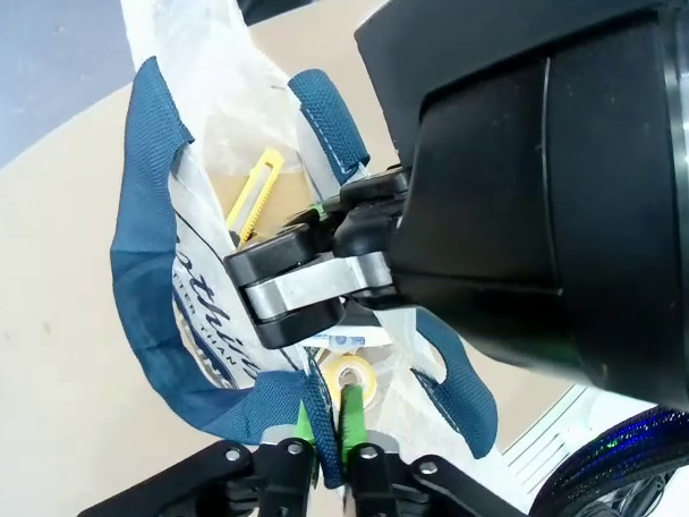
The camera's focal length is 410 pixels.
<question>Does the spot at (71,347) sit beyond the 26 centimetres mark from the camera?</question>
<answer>yes</answer>
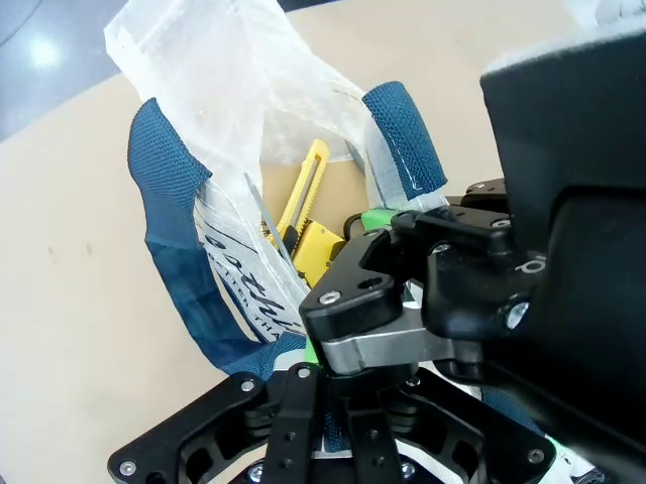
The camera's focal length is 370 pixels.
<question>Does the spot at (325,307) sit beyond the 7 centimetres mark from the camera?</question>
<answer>yes</answer>
